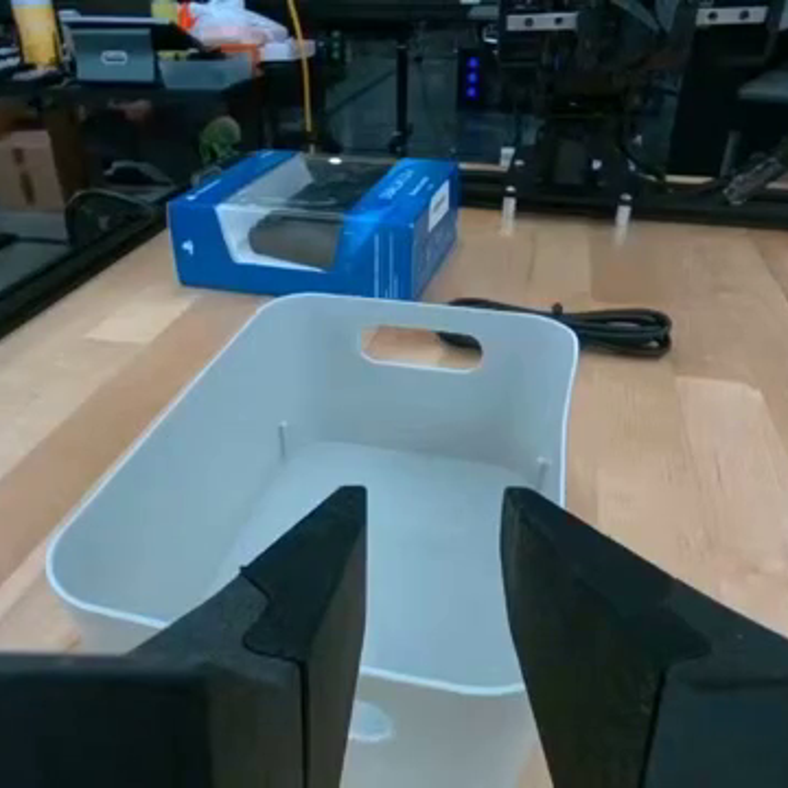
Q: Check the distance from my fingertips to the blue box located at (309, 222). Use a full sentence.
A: Measured at the fingertips, my distance to the blue box located at (309, 222) is 43.6 cm.
